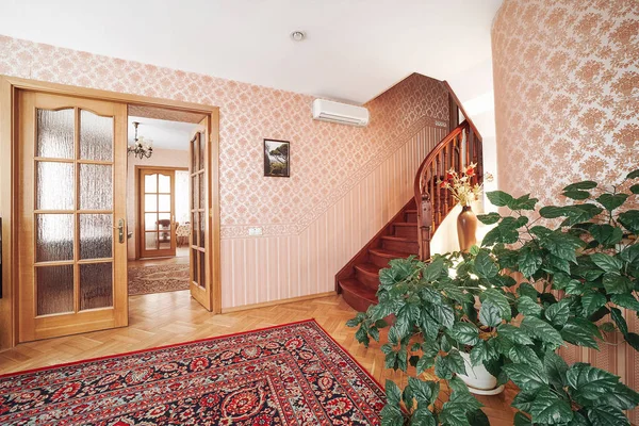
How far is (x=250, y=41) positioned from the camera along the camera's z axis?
7.78 feet

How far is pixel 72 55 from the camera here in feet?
7.99

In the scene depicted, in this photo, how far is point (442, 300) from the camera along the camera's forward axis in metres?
1.03

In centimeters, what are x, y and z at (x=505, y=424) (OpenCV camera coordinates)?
(97, 110, 137)

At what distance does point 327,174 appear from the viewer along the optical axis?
3617 millimetres

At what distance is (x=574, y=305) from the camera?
0.99 m

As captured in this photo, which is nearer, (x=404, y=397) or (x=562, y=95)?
(x=404, y=397)

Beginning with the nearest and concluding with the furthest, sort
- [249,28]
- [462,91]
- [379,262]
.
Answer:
[249,28], [462,91], [379,262]

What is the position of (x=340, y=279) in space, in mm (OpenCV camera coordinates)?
(290, 930, 3664)

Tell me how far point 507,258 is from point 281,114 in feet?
9.51

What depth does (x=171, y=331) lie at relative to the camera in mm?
2557

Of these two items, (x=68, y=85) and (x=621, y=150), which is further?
(x=68, y=85)

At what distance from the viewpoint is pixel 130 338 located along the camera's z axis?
2.42 m

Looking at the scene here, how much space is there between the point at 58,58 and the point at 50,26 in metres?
0.34

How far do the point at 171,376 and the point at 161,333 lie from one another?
33.2 inches

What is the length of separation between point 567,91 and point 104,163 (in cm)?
368

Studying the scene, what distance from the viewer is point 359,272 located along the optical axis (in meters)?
3.60

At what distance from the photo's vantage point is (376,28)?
87.3 inches

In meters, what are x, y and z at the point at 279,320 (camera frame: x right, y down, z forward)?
(-0.43, 1.14, 2.80)

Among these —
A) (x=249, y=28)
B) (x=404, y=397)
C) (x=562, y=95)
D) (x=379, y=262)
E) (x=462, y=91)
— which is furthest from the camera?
(x=379, y=262)

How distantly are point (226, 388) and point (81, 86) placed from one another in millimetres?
2934

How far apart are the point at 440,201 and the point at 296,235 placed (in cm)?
185

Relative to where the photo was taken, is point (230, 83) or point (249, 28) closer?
point (249, 28)
